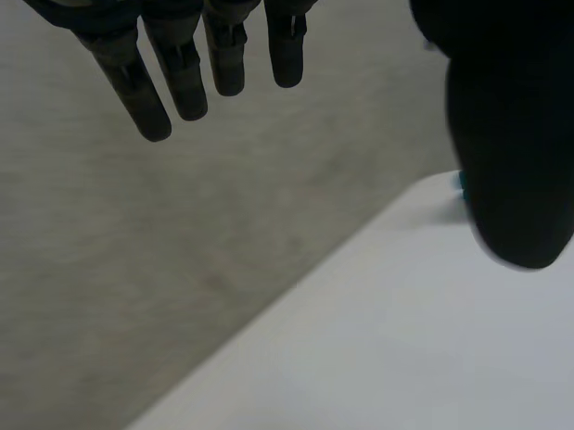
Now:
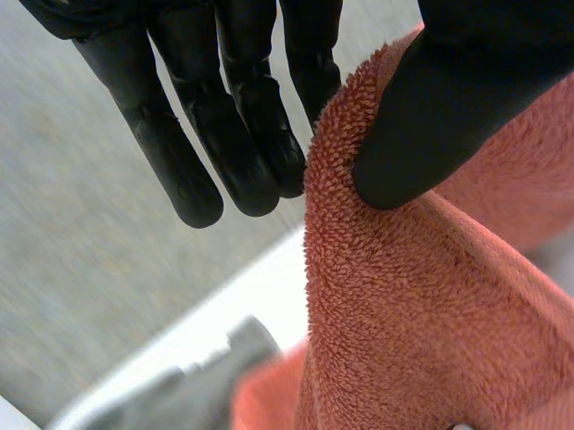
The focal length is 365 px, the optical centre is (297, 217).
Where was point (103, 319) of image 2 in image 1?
out of view
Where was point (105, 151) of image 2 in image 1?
out of view
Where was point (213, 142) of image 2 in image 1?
moved
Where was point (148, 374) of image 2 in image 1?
out of view
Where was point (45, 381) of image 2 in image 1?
out of view
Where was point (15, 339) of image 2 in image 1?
out of view
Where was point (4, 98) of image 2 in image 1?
out of view
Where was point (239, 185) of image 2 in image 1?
moved
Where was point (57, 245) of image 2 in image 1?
out of view
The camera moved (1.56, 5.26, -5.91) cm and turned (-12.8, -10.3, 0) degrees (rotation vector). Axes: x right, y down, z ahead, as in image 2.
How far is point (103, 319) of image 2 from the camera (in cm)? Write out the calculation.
Same point in image 1: out of view, so can't triangulate
Depth ≈ 64.5 cm
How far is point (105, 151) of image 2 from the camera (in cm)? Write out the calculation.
Same point in image 1: out of view, so can't triangulate
Depth ≈ 61.3 cm
